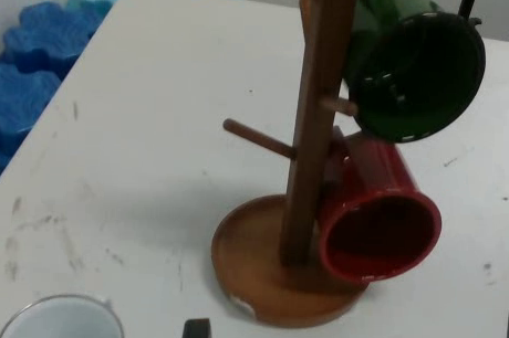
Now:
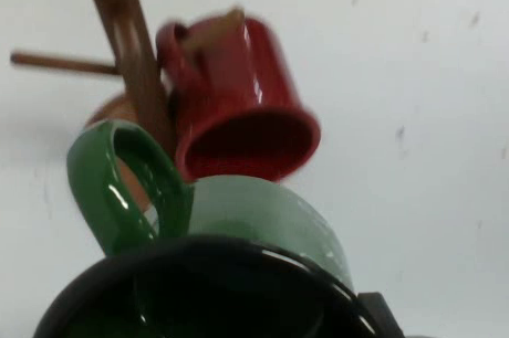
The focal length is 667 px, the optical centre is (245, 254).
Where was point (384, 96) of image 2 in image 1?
[473, 236]
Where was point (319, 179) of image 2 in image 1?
[418, 290]
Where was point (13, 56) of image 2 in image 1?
[226, 123]
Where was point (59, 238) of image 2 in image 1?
[188, 304]
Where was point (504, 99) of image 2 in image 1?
out of view
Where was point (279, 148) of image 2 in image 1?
[394, 250]
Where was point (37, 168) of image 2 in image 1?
[174, 249]
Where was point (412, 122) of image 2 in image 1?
[498, 258]
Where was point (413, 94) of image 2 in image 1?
[497, 238]
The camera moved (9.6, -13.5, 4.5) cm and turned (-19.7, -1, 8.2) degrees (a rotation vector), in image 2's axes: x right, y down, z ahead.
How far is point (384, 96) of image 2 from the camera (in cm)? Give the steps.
Same point in image 1: (473, 236)
Lens distortion: small
With the camera's turn undone = (473, 236) rotated by (19.7, 1, -8.2) degrees = (483, -43)
Disparity in y = -43 - 96 = -139 px
Pixels from centre = -43 - 254 = -297 px
Depth = (focal length × move down - pixels from centre × move ahead) / disparity = (667 × (-13.5) - (-297) × 4.5) / (-139) = (-9004.5 - (-1336.5)) / (-139) = -7668 / (-139) = 55.2 cm
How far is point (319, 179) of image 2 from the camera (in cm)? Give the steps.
Same point in image 1: (418, 290)
Lens distortion: small
With the camera's turn undone = (418, 290) rotated by (19.7, 1, -8.2) degrees = (426, 27)
Disparity in y = 27 - 179 = -152 px
Pixels from centre = 27 - 254 = -227 px
Depth = (focal length × move down - pixels from centre × move ahead) / disparity = (667 × (-13.5) - (-227) × 4.5) / (-152) = (-9004.5 - (-1021.5)) / (-152) = -7983 / (-152) = 52.5 cm
